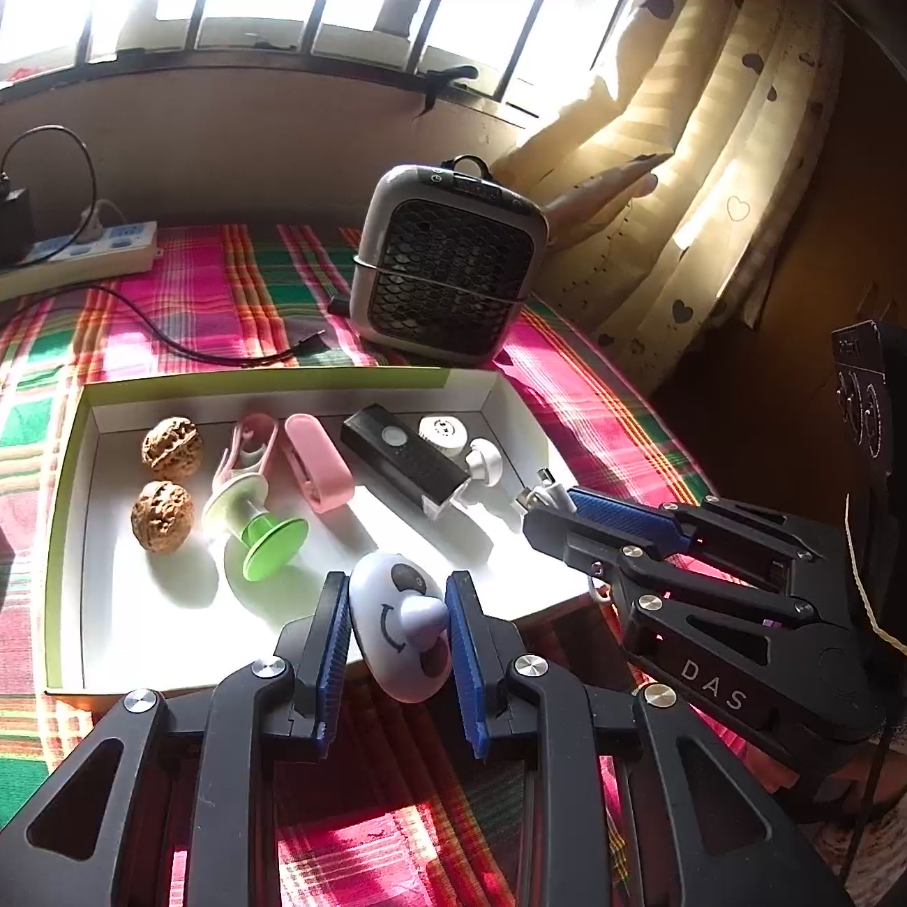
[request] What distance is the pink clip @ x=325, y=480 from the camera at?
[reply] About 187 mm.
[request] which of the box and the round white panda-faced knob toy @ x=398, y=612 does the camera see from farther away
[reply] The box is the farther one.
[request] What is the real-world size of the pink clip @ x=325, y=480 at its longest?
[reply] I'd say 48 mm.
